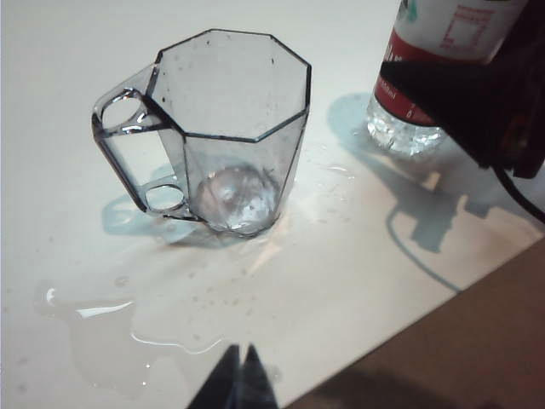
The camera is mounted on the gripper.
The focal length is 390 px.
So is the mug left of the fingers, or right of them? Tell me briefly.

Left!

How far past the fingertips, in the pointing direction, is the mug? [centimetres] No need to be exact. Tell me briefly.

About 10 cm along the axis.

Am I supposed to move up or down in my camera frame to point at the mug? Tell me briefly.

Should be up.

